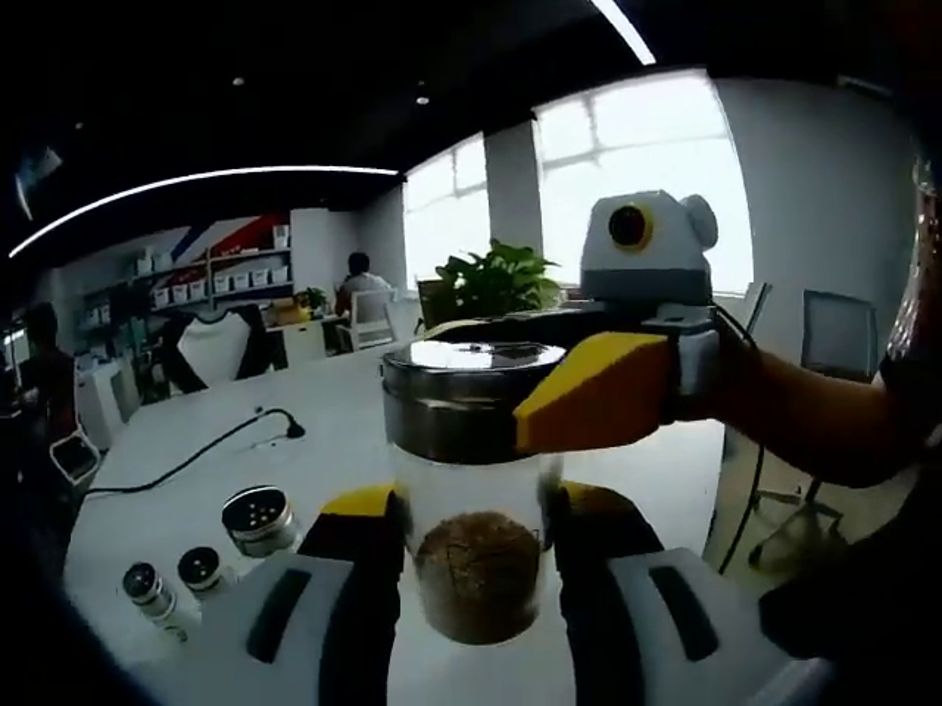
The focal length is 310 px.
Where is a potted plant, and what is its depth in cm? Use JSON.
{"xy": [492, 280], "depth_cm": 89.5}
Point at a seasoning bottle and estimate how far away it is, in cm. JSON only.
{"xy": [471, 583], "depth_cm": 7.9}
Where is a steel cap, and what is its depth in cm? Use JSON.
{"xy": [442, 405], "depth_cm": 6.9}
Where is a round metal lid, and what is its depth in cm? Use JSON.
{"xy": [253, 518], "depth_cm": 13.3}
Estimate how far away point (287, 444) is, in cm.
45.3
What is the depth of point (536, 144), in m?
2.406
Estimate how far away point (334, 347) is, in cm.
292.7
